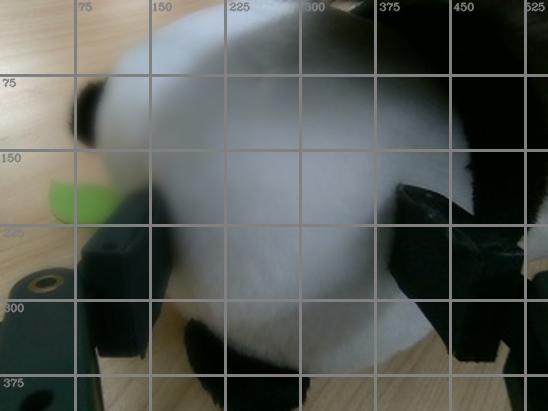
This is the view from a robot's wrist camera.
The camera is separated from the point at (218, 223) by 101 millimeters.
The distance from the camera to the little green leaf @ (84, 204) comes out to 172 millimeters.
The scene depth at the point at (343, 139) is 105 millimeters.
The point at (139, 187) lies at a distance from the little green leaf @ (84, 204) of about 80 millimeters.
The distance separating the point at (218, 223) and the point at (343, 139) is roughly 42 millimeters.
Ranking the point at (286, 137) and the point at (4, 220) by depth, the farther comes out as the point at (4, 220).
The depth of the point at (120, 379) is 133 millimeters.
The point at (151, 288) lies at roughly 80 millimeters from the camera.
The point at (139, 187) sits 110 millimeters from the camera.
